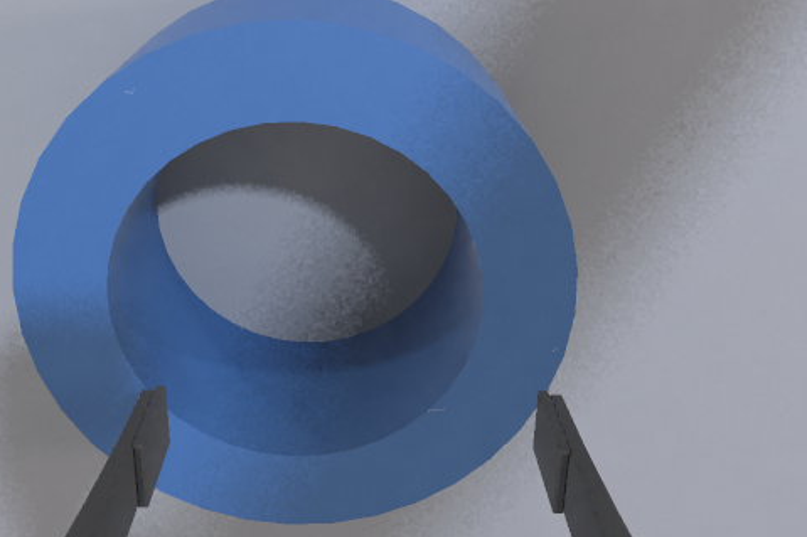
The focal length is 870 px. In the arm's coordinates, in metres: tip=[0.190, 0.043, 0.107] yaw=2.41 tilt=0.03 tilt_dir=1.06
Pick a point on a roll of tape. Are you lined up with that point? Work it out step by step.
Roll of tape: at (263, 391)
Spot straight below the gripper: (351, 245)
Error right in the image ≈ -0.021 m
Error up in the image ≈ -0.028 m
Image right, in the arm's axes = (cos(yaw), sin(yaw)) = (cos(2.41), sin(2.41)) = (-0.744, 0.668)
Image up, in the arm's axes = (-sin(yaw), cos(yaw)) = (-0.668, -0.744)
Move = error right * image right + error up * image up = -0.021 * (-0.744, 0.668) + (-0.028) * (-0.668, -0.744) = (0.034, 0.007) m
New position = tip + move = (0.190, 0.043) + (0.034, 0.007) = (0.224, 0.050) m
Length of the move = sqrt(0.034^2 + 0.007^2) = 0.035 m
Lined up (within 0.02 m)? 0.035 >= 0.02, so no
